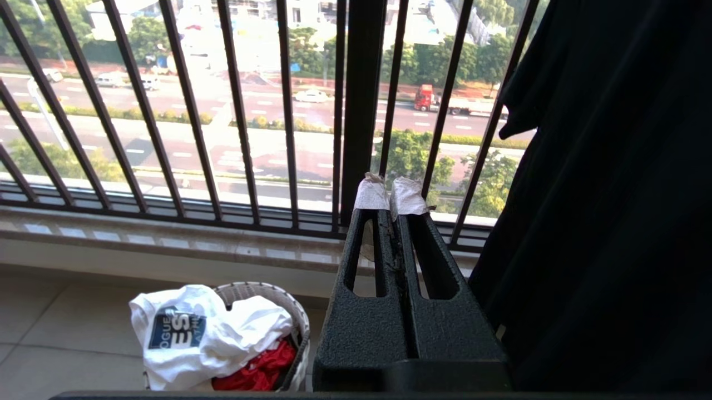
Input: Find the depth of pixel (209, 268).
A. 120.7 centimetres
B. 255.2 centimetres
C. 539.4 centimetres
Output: A. 120.7 centimetres
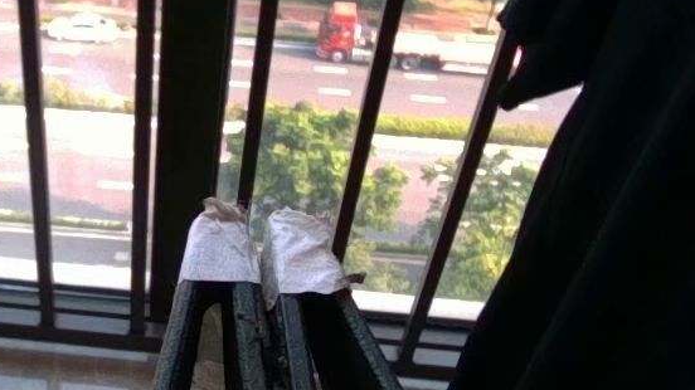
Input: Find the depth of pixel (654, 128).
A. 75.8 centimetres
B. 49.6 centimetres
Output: B. 49.6 centimetres
